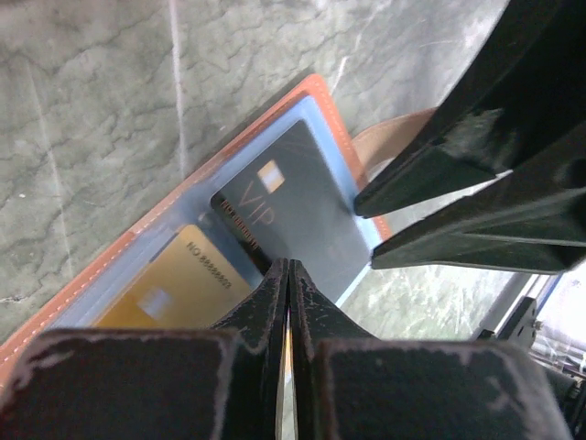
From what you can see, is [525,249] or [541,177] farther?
[525,249]

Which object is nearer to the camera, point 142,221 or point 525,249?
point 142,221

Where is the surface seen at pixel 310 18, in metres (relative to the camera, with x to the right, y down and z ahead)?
(0.008, -0.088, 0.154)

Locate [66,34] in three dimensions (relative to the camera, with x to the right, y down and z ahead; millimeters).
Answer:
(-65, -54, 102)

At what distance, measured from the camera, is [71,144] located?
4.23 inches

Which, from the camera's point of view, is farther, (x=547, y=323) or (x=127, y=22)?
(x=547, y=323)

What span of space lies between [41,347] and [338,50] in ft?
0.554

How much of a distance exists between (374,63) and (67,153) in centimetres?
14.7

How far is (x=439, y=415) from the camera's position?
0.102 ft

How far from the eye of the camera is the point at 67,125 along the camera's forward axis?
0.106 meters

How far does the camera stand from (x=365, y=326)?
0.219 m

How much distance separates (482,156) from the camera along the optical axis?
15.2 centimetres

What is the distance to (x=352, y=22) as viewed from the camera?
16.9 cm

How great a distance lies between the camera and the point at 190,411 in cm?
3.0

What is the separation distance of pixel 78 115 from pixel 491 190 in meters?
0.134

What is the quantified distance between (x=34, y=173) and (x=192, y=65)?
0.062 meters

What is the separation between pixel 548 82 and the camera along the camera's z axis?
12.6cm

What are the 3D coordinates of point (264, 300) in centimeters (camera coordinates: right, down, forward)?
(-0.8, 2.1, 9.8)

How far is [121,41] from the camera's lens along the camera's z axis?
11.1 cm

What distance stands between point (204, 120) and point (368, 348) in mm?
117

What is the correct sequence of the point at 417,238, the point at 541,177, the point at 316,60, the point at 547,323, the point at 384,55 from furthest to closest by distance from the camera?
the point at 547,323
the point at 384,55
the point at 316,60
the point at 417,238
the point at 541,177

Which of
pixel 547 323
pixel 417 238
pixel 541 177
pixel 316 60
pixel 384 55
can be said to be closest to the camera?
pixel 541 177
